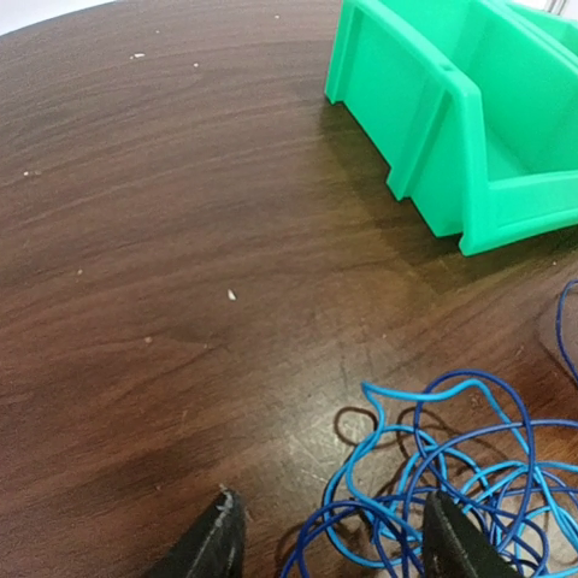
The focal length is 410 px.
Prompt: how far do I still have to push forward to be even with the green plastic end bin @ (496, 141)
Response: Approximately 8.3 inches.

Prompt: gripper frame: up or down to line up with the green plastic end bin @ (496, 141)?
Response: Up.

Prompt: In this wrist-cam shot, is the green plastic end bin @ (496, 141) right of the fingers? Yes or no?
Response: Yes.

